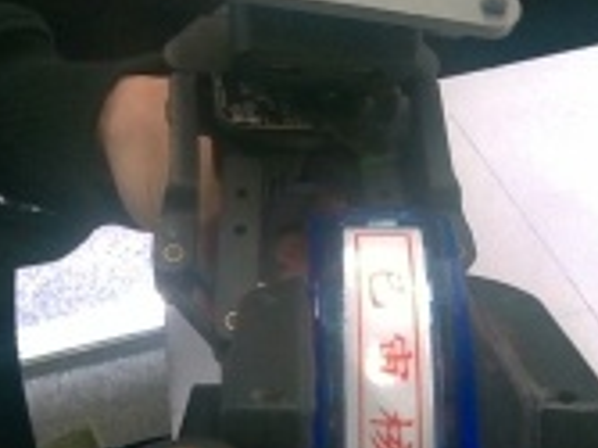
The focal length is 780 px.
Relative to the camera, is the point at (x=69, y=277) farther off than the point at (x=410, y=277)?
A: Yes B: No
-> A
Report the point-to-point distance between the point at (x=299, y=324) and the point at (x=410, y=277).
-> 0.5 inches
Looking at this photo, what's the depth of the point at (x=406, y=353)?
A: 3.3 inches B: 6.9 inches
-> A
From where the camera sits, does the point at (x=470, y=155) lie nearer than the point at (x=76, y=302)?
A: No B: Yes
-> B
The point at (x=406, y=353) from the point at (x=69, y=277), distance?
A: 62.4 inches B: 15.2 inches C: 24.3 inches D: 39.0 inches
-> A
